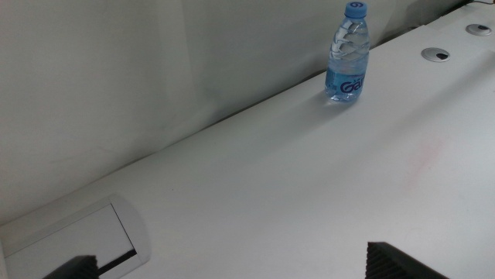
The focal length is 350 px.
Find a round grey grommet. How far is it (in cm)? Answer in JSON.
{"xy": [435, 54], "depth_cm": 71.2}
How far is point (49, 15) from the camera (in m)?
0.357
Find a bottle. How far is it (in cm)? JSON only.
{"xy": [349, 49], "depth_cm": 56.7}
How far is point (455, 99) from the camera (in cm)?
60.4
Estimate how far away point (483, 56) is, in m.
0.694
